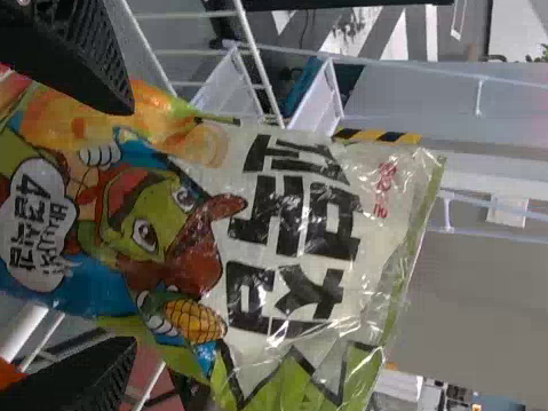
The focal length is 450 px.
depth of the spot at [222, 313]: 17.7 cm.
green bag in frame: Yes.
